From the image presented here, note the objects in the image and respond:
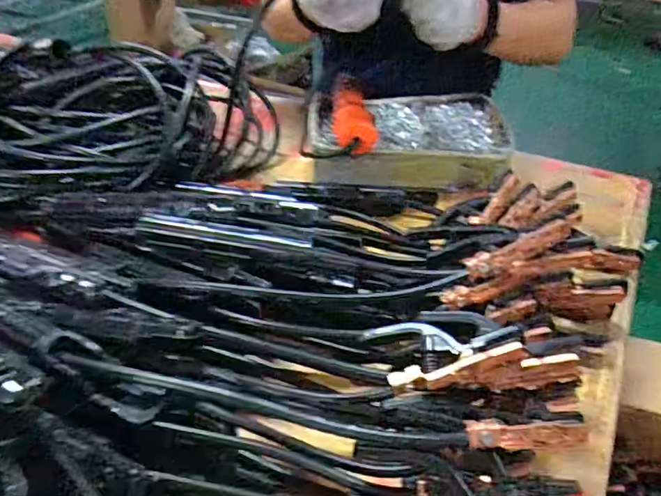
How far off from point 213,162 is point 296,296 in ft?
0.902

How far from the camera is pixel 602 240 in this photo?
0.618 m

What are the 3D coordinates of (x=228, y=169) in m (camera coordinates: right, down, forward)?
(-0.126, -0.097, 0.698)

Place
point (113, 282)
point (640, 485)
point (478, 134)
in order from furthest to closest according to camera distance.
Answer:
point (478, 134)
point (640, 485)
point (113, 282)

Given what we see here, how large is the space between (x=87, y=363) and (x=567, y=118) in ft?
7.810

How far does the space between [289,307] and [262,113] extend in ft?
1.288

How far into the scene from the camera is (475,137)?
71.4 cm

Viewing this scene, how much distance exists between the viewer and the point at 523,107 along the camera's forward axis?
7.843 ft

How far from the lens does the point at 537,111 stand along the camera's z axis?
2.381m

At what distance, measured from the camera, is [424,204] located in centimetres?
64.6

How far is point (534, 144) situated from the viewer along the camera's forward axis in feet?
7.929

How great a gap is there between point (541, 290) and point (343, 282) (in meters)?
0.175

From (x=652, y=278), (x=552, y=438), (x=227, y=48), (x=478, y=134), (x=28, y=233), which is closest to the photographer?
(x=552, y=438)

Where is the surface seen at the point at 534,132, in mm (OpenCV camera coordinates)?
(900, -509, 2414)

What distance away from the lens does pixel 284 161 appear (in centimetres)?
75.1

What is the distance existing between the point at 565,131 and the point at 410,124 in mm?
1889

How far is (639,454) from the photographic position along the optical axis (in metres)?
0.590

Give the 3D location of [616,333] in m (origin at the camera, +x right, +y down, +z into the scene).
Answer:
(0.271, 0.081, 0.515)

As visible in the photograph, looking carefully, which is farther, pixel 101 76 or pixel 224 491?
pixel 101 76

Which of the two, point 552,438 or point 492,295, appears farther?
point 492,295

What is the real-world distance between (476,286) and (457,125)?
0.347m

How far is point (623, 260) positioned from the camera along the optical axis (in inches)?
22.47

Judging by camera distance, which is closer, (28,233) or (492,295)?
(492,295)
